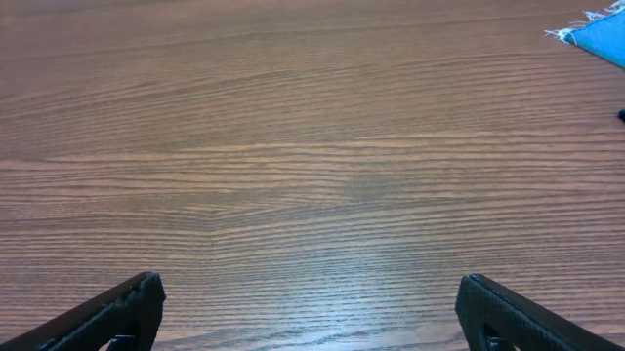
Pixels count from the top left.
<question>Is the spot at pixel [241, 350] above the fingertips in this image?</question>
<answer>no</answer>
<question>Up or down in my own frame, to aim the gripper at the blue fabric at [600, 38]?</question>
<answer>up</answer>
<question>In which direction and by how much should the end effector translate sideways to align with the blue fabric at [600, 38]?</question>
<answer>0.319 meters to the right</answer>
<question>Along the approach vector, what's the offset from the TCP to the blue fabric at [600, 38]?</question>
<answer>0.310 meters</answer>
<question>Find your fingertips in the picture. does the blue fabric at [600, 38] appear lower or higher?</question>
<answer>higher</answer>
